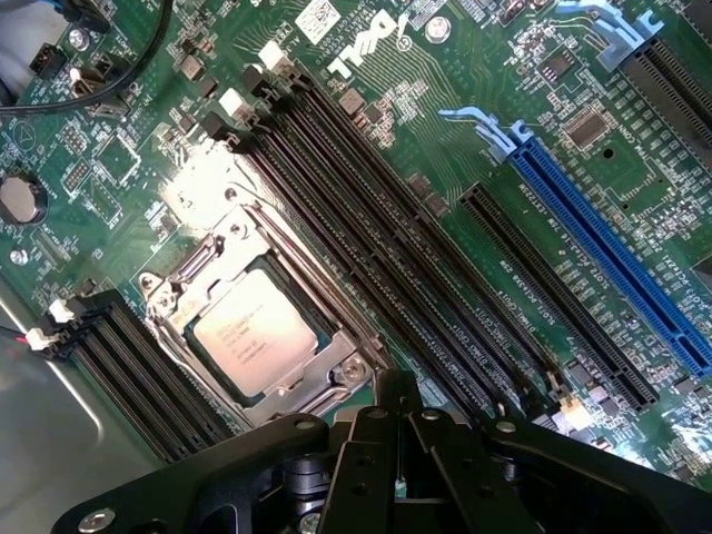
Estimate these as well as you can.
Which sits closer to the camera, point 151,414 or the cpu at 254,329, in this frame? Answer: cpu at 254,329
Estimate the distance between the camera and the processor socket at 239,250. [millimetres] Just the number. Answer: 165
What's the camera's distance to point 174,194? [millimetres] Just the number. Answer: 176
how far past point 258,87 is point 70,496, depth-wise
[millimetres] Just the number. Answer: 33
